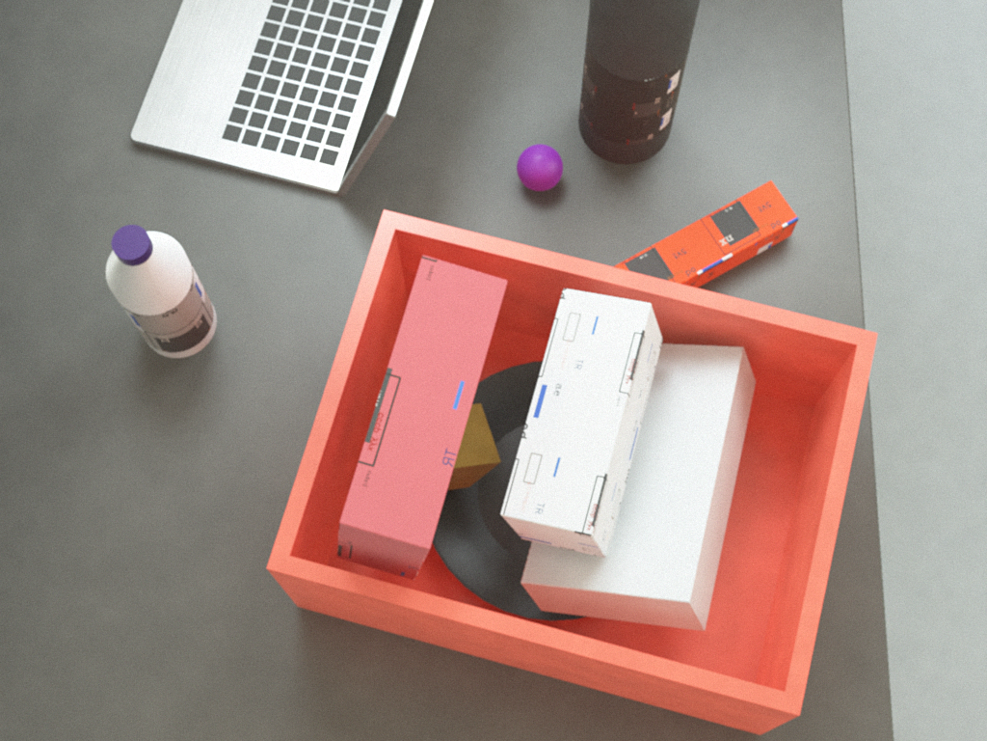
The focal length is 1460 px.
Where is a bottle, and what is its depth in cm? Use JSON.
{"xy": [160, 291], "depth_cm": 118.6}
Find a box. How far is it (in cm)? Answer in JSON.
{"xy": [419, 419], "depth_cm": 102.4}
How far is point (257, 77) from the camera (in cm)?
138.7
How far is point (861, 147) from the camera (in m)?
2.327
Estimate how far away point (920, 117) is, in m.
2.343
